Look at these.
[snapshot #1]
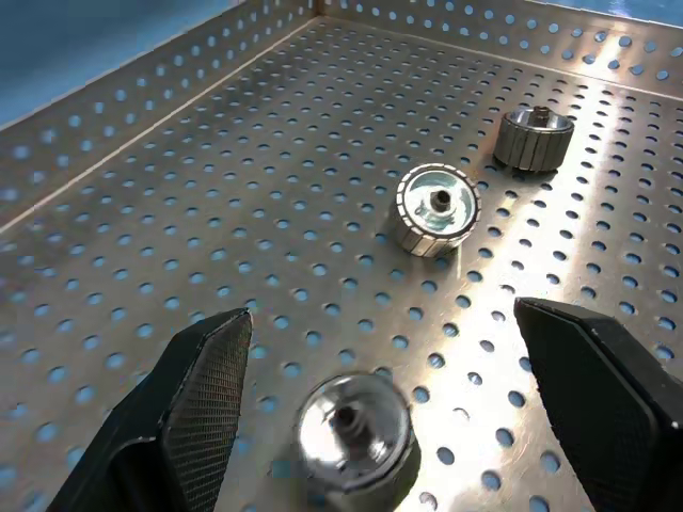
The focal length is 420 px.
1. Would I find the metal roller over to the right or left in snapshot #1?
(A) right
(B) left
(A) right
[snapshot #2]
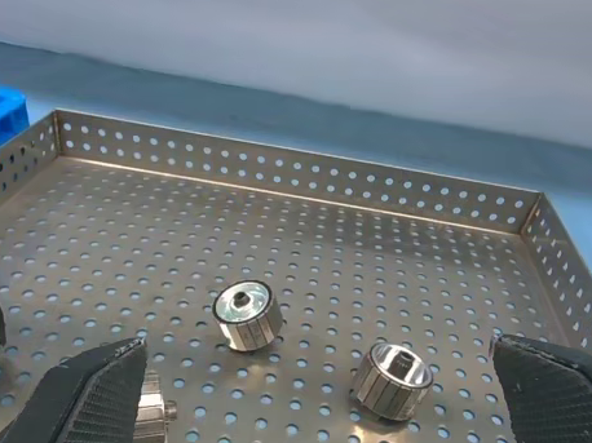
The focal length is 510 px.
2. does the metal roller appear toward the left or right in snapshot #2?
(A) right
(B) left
(A) right
